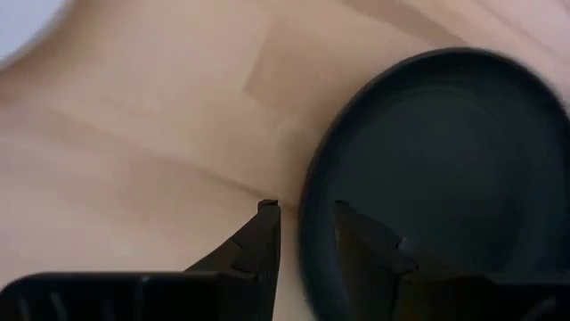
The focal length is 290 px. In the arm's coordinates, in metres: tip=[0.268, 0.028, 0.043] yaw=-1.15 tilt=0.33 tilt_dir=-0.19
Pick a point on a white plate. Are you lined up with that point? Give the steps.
White plate: pixel (30, 17)
Where the gripper would land: (281, 184)
Error right in the image ≈ -0.120 m
Error up in the image ≈ 0.083 m
Image right, in the arm's axes = (cos(yaw), sin(yaw)) = (cos(-1.15), sin(-1.15)) = (0.408, -0.913)
Image up, in the arm's axes = (-sin(yaw), cos(yaw)) = (0.913, 0.408)
Move = error right × image right + error up × image up = -0.120 × (0.408, -0.913) + 0.083 × (0.913, 0.408) = (0.027, 0.143) m
New position = tip + move = (0.268, 0.028) + (0.027, 0.143) = (0.295, 0.171) m
Length of the move = √(0.027² + 0.143²) = 0.146 m
Lined up (within 0.02 m)? 0.146 ≥ 0.02, so no
